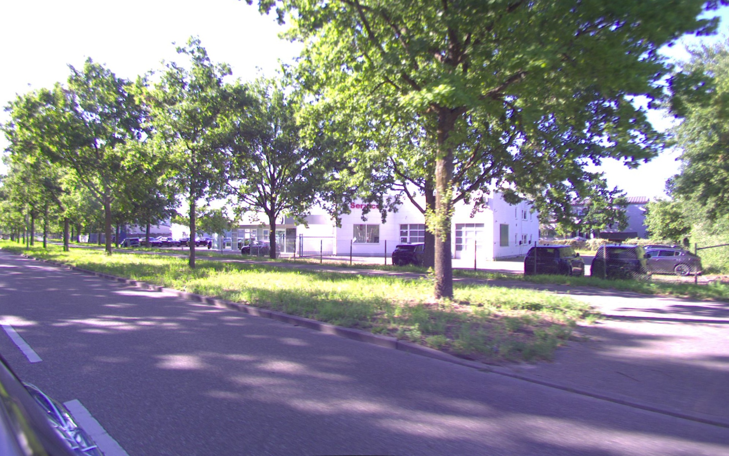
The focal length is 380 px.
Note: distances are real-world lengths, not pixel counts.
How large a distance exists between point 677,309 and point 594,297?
159cm

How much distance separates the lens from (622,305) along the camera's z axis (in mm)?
7930

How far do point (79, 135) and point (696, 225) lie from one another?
53156 millimetres

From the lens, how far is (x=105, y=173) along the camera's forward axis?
21.0 meters

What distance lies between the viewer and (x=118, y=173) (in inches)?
842

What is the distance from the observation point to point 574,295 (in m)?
8.65

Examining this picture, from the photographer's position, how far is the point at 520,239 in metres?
42.0

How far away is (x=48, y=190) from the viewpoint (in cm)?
2829

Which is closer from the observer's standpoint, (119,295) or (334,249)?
(119,295)

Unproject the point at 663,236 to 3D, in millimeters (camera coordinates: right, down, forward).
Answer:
(38589, 1243, 47968)

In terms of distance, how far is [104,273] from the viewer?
15.0 m

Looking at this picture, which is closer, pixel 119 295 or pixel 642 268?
pixel 119 295

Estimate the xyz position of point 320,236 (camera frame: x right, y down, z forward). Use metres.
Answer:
(-4.49, 1.13, 44.61)

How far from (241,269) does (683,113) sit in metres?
14.4

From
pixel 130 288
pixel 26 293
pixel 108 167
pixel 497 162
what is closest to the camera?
pixel 26 293

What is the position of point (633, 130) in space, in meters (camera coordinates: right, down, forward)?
(4.97, -1.69, 6.85)

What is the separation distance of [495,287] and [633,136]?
15.4ft

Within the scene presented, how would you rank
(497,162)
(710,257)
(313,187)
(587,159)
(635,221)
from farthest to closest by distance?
(635,221), (710,257), (313,187), (497,162), (587,159)

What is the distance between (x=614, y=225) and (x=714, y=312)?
58.1 meters

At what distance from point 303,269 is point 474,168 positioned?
903 cm

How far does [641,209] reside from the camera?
54412 mm

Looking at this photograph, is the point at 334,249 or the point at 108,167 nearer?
the point at 108,167

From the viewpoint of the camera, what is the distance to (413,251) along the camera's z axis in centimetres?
2206
